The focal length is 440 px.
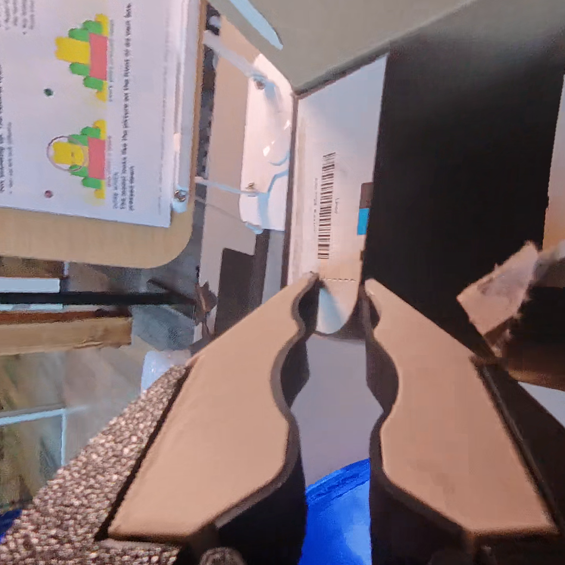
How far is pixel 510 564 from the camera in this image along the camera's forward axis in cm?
5.2

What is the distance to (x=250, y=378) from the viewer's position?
0.304ft

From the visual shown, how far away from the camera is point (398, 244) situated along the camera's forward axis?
0.499 ft

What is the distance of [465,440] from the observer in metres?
0.072

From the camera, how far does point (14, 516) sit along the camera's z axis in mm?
4238

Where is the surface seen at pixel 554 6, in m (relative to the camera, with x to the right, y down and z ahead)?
(0.098, -0.096, 0.153)

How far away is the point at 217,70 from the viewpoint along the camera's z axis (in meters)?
0.725

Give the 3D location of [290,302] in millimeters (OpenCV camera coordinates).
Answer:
(3, 6, 118)

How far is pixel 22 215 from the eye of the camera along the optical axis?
44.7 cm

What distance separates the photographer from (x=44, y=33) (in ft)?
1.414

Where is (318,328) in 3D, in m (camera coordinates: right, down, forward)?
(0.014, 0.017, 0.149)

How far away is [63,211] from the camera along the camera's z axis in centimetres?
45.1
